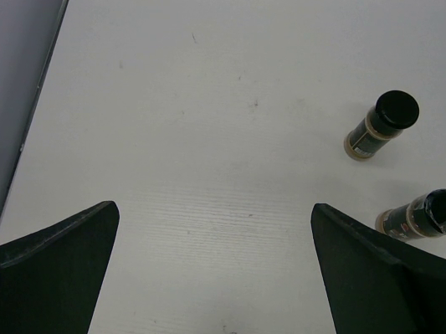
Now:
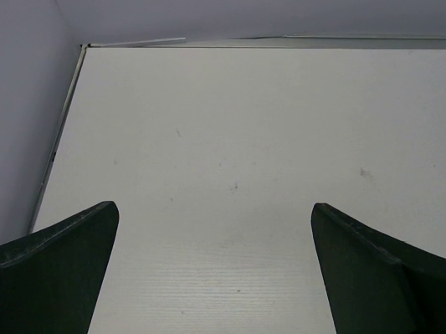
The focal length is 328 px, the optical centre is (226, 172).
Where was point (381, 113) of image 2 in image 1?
[432, 35]
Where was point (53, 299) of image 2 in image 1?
on the gripper
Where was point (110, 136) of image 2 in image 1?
[116, 36]
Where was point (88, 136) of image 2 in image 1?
[90, 33]
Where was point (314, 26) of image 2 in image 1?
out of view
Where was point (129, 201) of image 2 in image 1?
[135, 110]
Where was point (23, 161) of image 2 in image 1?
[16, 57]
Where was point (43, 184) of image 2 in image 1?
[39, 85]
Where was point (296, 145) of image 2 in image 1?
[329, 63]
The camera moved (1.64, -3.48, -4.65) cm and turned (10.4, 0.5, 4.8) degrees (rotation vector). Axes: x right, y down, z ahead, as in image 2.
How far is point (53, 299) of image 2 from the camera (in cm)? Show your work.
In image 1: it moves with the camera, so can't triangulate
Estimated depth ≈ 9.5 cm
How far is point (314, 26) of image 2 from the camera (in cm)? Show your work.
In image 1: out of view, so can't triangulate
Estimated depth ≈ 61.6 cm
